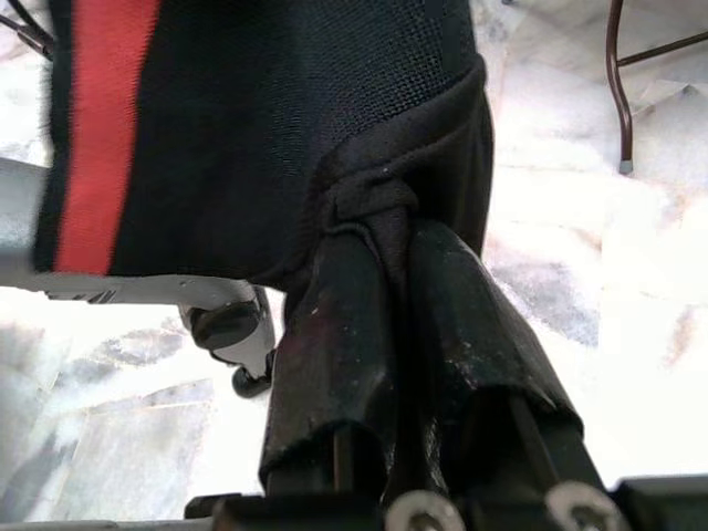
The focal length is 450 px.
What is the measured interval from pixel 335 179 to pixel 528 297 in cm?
85.5

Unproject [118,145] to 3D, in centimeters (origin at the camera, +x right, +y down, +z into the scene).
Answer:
(-5.1, -2.4, 9.4)

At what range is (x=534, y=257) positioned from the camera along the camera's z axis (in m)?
0.905

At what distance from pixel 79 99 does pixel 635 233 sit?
3.361 feet

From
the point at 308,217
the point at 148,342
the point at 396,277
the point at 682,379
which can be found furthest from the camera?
the point at 148,342

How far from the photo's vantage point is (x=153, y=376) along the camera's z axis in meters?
0.872

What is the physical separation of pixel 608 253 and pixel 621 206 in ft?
0.392

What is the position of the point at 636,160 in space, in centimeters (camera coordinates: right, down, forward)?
(60.9, -21.5, 97.9)

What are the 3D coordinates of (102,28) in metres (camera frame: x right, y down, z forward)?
(-0.050, -0.045, 0.086)

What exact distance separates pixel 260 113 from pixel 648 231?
1013mm

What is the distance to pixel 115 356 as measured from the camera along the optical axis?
0.899m

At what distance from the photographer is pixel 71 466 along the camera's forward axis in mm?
817

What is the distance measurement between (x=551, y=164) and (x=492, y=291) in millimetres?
1038

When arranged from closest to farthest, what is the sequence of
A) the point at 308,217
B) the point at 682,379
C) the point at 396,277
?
the point at 396,277 → the point at 308,217 → the point at 682,379

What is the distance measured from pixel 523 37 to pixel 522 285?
705mm

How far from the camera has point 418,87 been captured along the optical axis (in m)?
0.079

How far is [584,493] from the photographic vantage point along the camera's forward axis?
6.1cm

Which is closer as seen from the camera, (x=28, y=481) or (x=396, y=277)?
(x=396, y=277)

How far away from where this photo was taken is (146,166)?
97mm

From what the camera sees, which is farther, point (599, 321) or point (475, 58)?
point (599, 321)

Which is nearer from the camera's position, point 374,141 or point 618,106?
point 374,141

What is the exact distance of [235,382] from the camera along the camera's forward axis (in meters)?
0.823

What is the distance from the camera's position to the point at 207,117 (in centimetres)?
9.8
